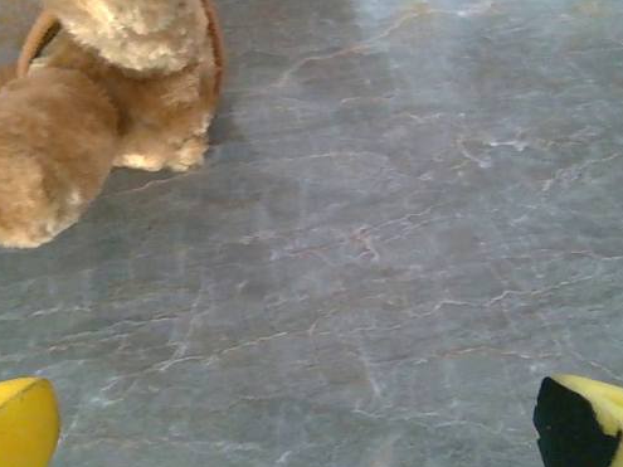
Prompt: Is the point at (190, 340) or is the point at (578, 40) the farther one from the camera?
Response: The point at (578, 40)

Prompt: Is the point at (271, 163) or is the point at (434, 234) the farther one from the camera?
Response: The point at (271, 163)

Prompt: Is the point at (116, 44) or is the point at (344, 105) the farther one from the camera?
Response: The point at (344, 105)

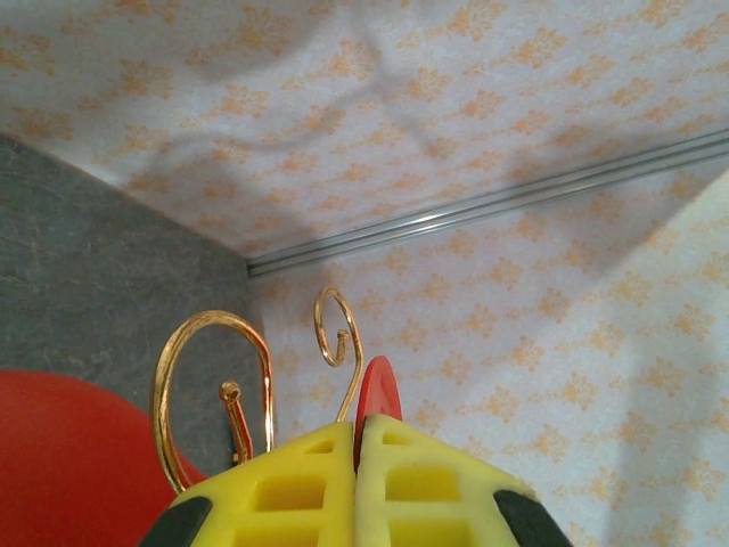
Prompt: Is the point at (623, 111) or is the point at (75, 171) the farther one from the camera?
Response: The point at (623, 111)

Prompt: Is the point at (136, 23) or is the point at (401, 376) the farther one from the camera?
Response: The point at (401, 376)

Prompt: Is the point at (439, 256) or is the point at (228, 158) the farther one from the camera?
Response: The point at (439, 256)

